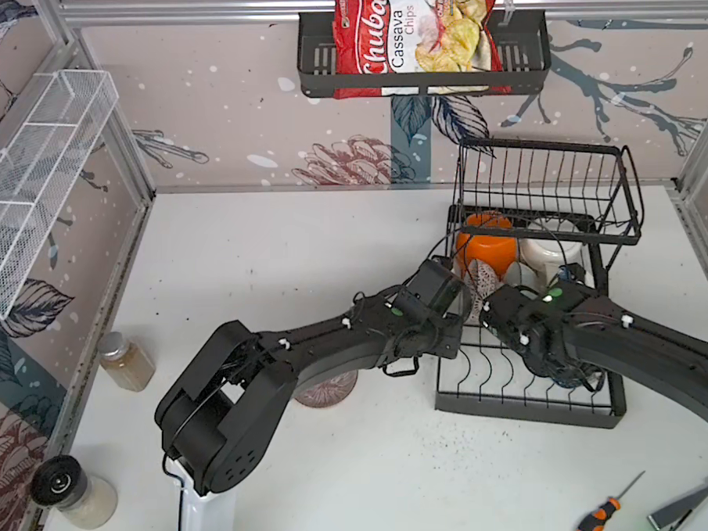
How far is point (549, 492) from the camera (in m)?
0.83
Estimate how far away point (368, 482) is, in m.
0.85
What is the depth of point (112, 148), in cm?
115.9
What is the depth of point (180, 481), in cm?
54.2
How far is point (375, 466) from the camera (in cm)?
85.8
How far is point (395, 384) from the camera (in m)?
0.93
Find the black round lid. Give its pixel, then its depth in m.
(59, 470), 0.742 m
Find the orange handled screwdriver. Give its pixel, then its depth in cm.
(593, 525), 79.0 cm
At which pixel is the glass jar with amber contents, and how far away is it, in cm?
(123, 360), 88.2 cm
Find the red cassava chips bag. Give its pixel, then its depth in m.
(378, 25), 0.882 m
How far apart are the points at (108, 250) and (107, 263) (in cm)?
2.9
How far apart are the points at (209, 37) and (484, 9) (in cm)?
49.0
